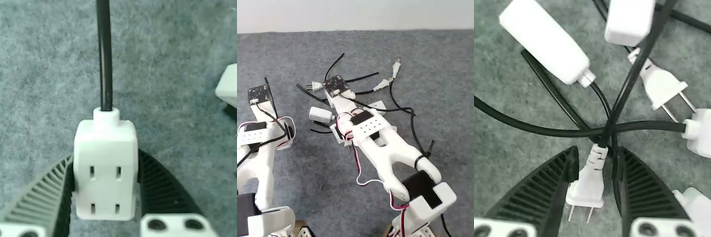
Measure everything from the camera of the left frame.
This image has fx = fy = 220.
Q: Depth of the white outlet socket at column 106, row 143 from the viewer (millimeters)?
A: Looks like 99 mm.
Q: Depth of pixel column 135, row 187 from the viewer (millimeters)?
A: Looks like 106 mm.
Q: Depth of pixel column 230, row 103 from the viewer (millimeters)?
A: Looks like 141 mm.
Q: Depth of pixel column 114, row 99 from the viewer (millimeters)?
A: Looks like 138 mm.
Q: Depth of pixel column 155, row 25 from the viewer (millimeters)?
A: Looks like 138 mm.
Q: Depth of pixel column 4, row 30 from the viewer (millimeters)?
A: Looks like 128 mm.
